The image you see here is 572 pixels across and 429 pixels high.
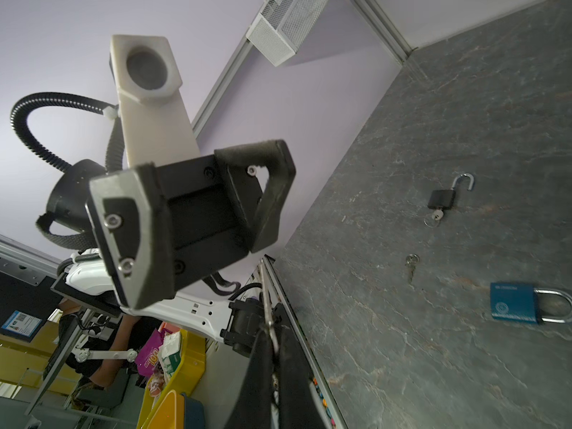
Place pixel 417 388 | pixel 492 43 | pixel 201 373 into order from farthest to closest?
pixel 201 373, pixel 492 43, pixel 417 388

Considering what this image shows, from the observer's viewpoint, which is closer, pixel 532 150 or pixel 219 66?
pixel 532 150

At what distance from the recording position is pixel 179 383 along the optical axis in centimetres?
71.8

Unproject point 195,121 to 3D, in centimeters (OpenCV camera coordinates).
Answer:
(-23.6, -22.7, 60.5)

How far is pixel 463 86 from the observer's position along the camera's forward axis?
477 mm

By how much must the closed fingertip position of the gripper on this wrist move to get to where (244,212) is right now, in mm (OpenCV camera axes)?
(-19, -49, 47)

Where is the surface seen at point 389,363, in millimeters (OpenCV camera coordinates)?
(141, 192, 347)

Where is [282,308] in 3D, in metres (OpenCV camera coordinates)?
(-0.010, 0.210, 0.586)

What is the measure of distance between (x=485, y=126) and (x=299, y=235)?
0.453m

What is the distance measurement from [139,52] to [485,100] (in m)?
0.521

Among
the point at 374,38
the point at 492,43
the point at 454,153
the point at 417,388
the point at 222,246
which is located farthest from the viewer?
the point at 374,38

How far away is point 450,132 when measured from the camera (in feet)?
1.479

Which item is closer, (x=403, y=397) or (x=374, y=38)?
(x=403, y=397)

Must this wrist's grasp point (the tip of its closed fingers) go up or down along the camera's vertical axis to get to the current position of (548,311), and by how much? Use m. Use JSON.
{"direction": "down", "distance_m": 0.042}

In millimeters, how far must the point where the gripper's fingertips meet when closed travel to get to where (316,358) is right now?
407

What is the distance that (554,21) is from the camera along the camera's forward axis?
392 millimetres

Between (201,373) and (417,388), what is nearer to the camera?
(417,388)

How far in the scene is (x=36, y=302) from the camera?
66.8 centimetres

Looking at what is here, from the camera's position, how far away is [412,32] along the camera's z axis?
2.161ft

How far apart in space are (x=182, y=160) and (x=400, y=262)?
378mm

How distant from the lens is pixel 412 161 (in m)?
0.490

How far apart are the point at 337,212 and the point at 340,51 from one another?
43.8 cm

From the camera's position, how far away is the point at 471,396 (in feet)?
0.883

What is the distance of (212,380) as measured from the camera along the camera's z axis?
69.2 cm

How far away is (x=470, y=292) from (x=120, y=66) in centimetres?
40.5

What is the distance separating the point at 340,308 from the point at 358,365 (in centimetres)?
9.4

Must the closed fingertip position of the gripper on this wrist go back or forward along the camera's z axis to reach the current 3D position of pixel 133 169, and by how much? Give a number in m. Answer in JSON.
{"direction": "back", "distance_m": 0.025}
